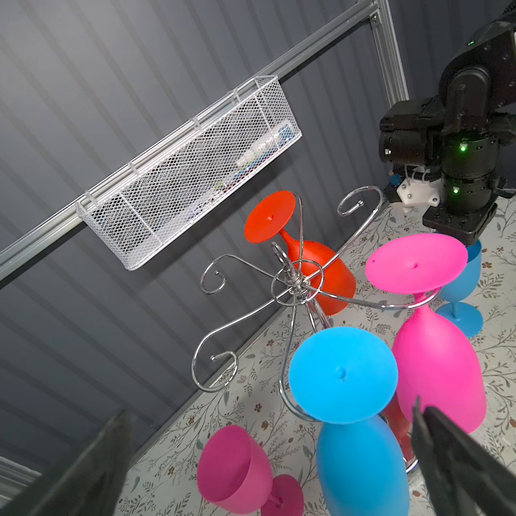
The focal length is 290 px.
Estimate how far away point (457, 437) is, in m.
0.078
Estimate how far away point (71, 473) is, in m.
0.067
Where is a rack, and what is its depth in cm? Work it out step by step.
Pixel: (246, 131)
Opposite edges: (101, 239), (284, 96)
Apparent size = sqrt((284 - 101)^2 + (239 - 96)^2) = 232 px
True size: about 38.1 cm
Distance from the camera = focal length * true size / apparent size = 290 * 38.1 / 232 = 47.6 cm
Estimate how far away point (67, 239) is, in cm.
51.3
